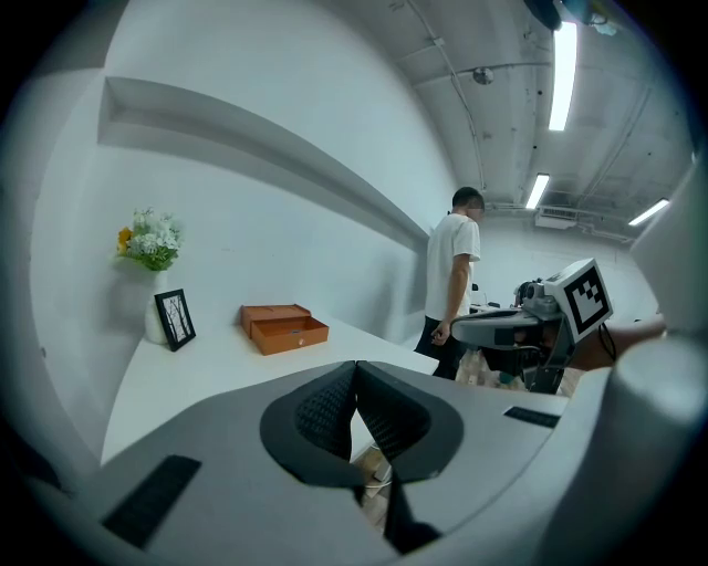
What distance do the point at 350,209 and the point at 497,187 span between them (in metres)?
4.276

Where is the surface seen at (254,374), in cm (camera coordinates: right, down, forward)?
(-25.5, 23.5, 35.3)

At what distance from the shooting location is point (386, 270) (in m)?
1.417

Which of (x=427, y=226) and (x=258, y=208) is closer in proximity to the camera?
(x=258, y=208)

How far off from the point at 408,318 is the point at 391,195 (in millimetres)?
1436

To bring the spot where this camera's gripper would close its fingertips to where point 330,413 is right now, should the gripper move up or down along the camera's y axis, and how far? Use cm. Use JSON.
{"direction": "down", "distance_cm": 1.8}

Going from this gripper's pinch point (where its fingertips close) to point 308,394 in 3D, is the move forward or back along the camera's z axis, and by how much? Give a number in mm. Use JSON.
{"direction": "back", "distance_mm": 42}

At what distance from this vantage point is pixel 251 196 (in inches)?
22.80

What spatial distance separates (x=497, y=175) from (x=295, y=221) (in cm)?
425.7

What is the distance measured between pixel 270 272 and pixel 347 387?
0.719 m

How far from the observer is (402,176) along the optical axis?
1.144m

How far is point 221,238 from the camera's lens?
0.526 meters

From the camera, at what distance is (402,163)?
1132 mm

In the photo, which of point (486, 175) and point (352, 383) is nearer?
point (352, 383)

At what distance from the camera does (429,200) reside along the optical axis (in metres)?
1.644

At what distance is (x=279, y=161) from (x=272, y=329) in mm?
739

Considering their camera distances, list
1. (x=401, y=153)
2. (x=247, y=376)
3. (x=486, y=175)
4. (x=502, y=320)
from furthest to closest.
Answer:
(x=486, y=175), (x=401, y=153), (x=247, y=376), (x=502, y=320)

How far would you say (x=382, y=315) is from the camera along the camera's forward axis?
4.817ft

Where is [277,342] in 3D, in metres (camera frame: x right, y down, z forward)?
(-0.242, 0.187, 0.469)

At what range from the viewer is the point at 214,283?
0.526m

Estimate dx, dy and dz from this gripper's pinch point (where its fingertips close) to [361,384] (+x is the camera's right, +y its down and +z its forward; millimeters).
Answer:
(-5, 13, -12)

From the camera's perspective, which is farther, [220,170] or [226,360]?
[220,170]

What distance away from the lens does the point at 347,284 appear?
42.61 inches

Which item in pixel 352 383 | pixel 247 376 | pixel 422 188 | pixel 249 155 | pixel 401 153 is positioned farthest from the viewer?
pixel 422 188

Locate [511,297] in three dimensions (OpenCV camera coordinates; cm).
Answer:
(425.0, 45.2, 358.9)

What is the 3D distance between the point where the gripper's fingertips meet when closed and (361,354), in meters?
0.500

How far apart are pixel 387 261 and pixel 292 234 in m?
0.878
